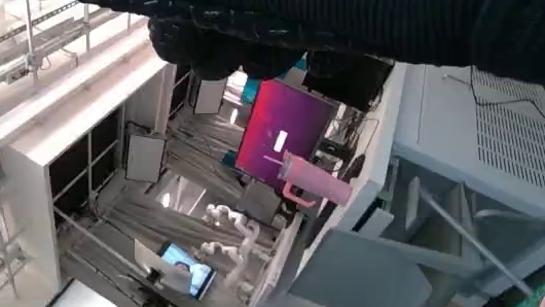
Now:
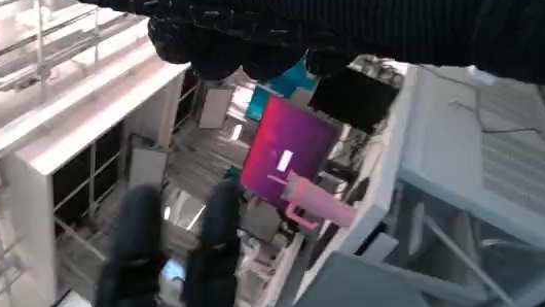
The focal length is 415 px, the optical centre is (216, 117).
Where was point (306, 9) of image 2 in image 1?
on the gripper
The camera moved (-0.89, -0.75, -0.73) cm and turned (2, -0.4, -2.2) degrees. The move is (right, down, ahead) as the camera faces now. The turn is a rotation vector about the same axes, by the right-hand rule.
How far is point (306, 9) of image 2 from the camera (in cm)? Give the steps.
In image 1: it moves with the camera, so can't triangulate
Depth: about 6.6 cm
